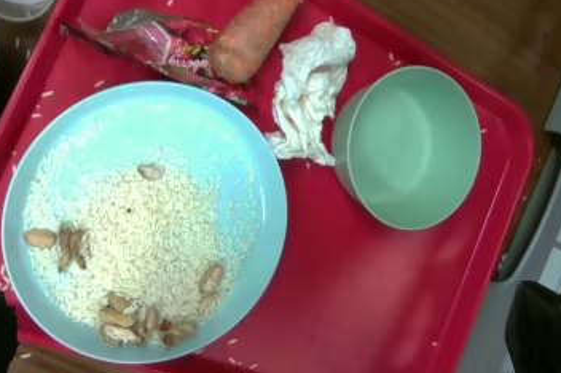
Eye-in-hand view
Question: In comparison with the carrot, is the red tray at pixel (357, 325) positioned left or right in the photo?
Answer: Right

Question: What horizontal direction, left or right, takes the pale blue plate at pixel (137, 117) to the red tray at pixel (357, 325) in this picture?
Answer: Right

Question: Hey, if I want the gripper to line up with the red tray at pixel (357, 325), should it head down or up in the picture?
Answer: Down

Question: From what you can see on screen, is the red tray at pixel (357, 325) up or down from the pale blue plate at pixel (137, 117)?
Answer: Down

